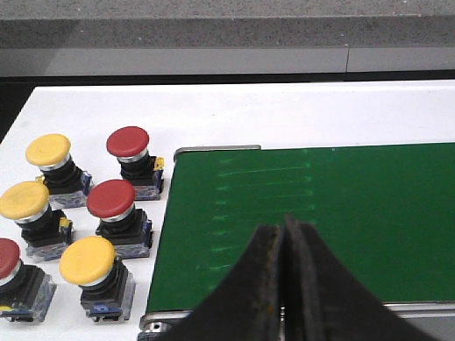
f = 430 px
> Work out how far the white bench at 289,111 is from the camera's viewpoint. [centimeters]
The depth is 53.1 cm.
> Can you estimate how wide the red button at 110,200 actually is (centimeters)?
I'd estimate 3.7 cm.
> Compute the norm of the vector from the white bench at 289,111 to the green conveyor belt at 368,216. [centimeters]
approx 22.5 cm
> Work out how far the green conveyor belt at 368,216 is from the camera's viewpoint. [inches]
Depth: 13.3 in.
